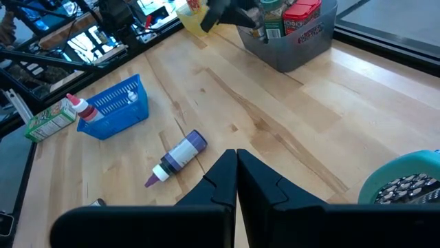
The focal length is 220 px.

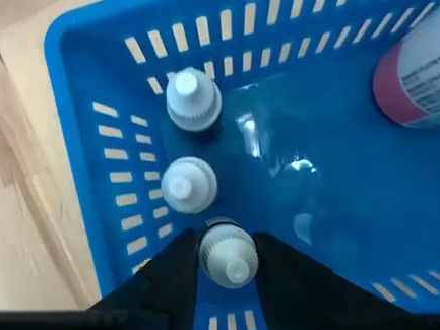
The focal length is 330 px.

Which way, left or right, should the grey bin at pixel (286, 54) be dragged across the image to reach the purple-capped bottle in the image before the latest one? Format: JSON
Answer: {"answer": "left"}
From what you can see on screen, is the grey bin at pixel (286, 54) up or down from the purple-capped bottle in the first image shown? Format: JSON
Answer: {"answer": "up"}
